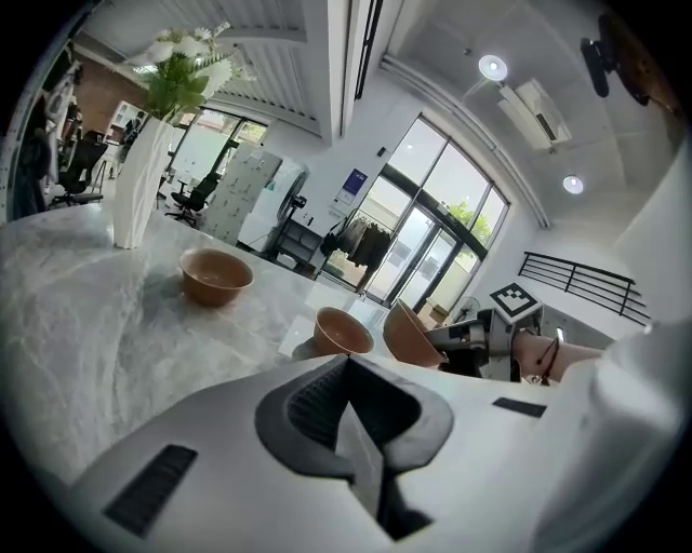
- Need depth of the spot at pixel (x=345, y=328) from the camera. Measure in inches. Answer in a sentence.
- The distance between the lens and the spot at pixel (x=345, y=328) is 12.7 in.
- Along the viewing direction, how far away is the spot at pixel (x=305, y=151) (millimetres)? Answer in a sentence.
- The spot at pixel (x=305, y=151) has a depth from the camera of 2701 mm.
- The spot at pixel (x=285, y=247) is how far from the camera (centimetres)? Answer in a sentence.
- Relative to the camera, the spot at pixel (x=285, y=247) sits at a depth of 301.9 cm.
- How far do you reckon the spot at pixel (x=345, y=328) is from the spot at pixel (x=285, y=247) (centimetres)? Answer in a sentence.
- distance from the spot at pixel (x=345, y=328) to the spot at pixel (x=285, y=247) is roughly 300.4 cm
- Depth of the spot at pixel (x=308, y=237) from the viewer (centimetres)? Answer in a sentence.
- The distance between the lens and the spot at pixel (x=308, y=237) is 299.3 cm.
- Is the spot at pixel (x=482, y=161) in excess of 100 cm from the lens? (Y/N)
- Y
